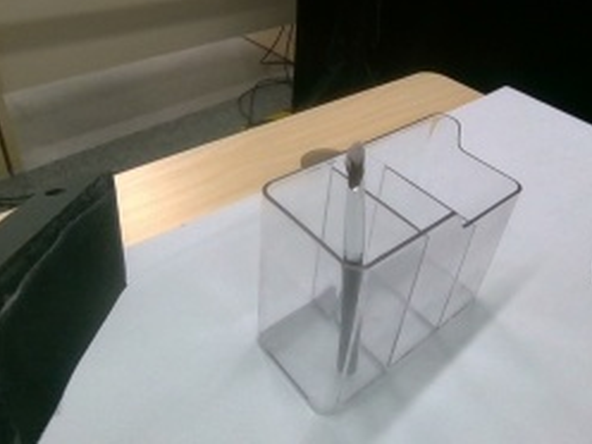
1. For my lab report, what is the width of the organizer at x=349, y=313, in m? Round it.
0.15 meters
